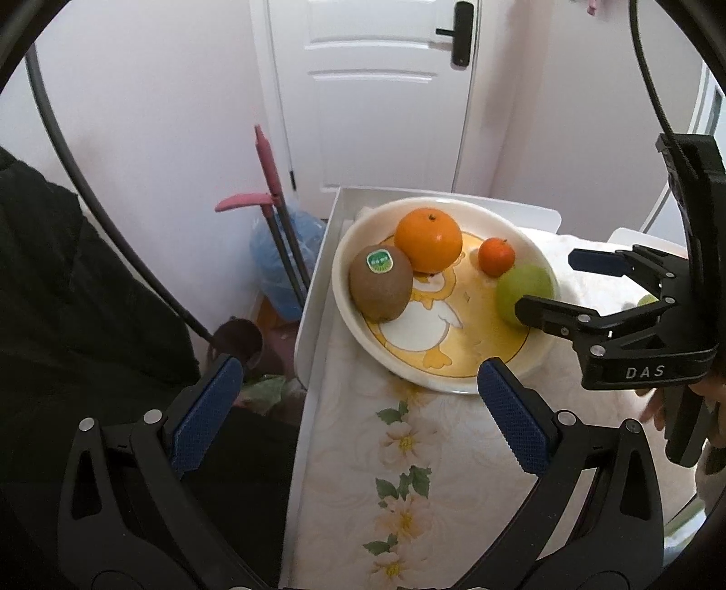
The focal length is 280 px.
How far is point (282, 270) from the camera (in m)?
0.83
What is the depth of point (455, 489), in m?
0.14
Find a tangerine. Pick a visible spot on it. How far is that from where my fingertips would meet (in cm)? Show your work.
Where the fingertips would meet: at (361, 351), depth: about 13.1 cm
Tangerine: at (429, 236), depth: about 21.9 cm
Forward = object depth - fingertip depth = 21.9 - 13.1 = 8.8 cm
Right of the fingertips: about 5.5 cm
Down from the fingertips: about -6.8 cm
Distance = sqrt(forward^2 + right^2 + down^2) = sqrt(8.8^2 + 5.5^2 + (-6.8)^2) = 12.4 cm
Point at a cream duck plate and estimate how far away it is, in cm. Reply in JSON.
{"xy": [449, 328], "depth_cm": 21.5}
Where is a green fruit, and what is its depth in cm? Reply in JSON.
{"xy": [525, 279], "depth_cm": 18.6}
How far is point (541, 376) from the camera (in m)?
0.19
